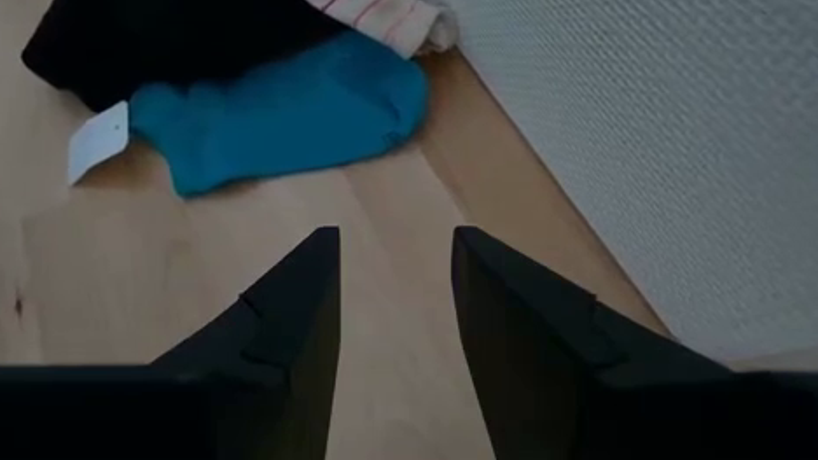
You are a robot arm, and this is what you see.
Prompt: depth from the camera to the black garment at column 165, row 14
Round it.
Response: 33 cm

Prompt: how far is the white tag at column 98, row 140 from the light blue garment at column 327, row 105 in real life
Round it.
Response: 13 cm

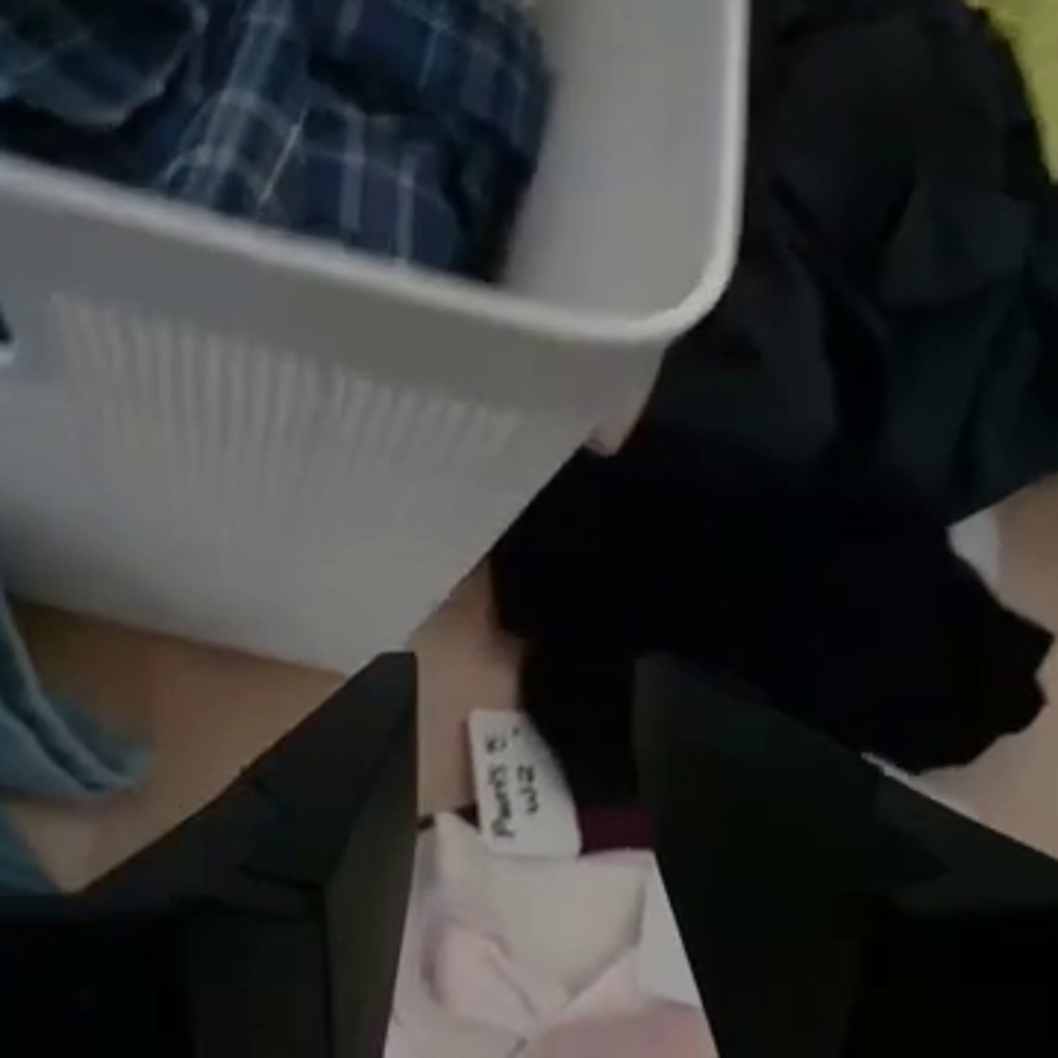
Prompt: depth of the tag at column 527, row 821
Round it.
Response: 31 cm

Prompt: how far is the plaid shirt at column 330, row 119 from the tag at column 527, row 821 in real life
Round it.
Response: 23 cm

